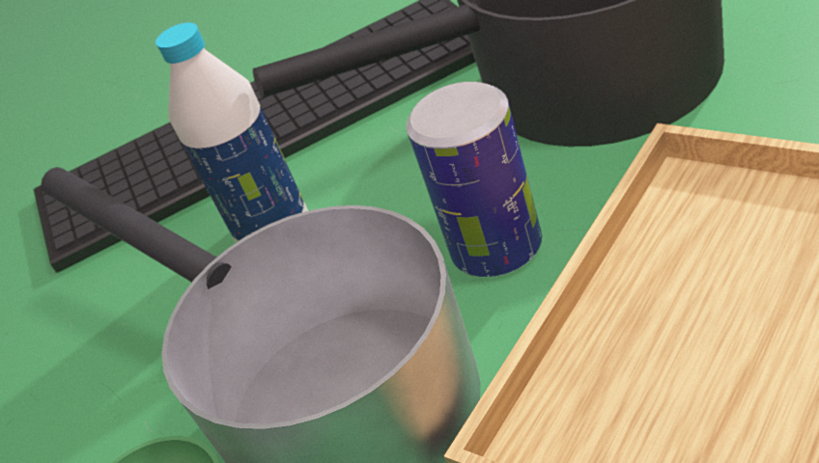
Which is nearest the camera out of the pot at x=308, y=334 and pixel x=797, y=342? Return JSON.
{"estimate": "pixel x=797, y=342"}
Roughly how far is the pot at x=308, y=334 from the bottle at x=226, y=136 in the actual scene, in inches? Return JSON.
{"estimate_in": 5.9}
Tell me the distance between the camera and the can at x=476, y=177. Measure in inches. Return JSON.
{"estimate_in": 23.6}
Which of these two is further from the camera: pixel x=299, y=447, the bottle at x=226, y=136? Return JSON.
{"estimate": "bottle at x=226, y=136"}
